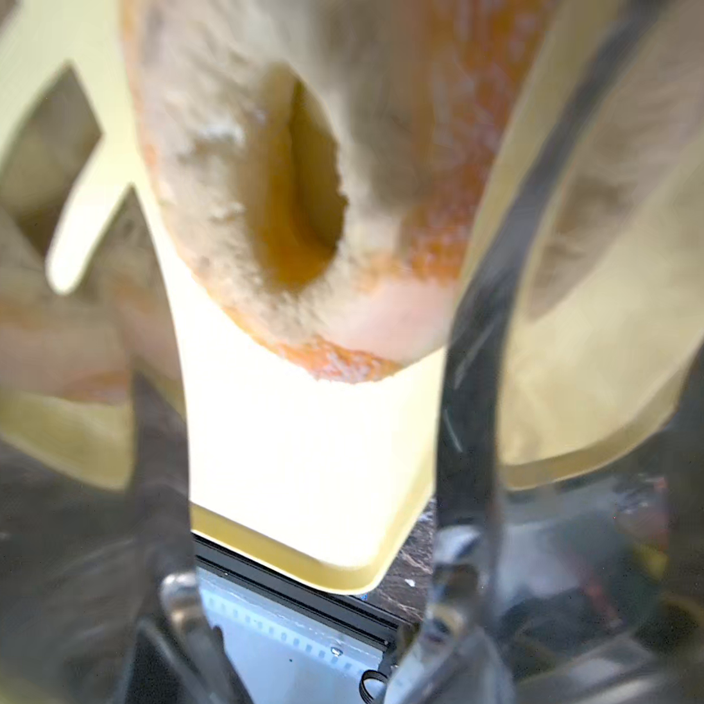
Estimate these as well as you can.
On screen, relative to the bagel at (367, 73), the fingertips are lower.
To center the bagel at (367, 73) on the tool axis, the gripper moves 0.008 meters right and 0.099 meters up.
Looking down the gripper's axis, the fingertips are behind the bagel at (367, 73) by 0.010 meters.
